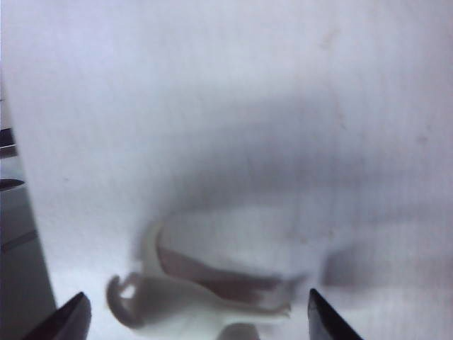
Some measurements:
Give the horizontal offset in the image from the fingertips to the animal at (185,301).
left 0.6 cm
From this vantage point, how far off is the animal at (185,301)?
10.5 cm
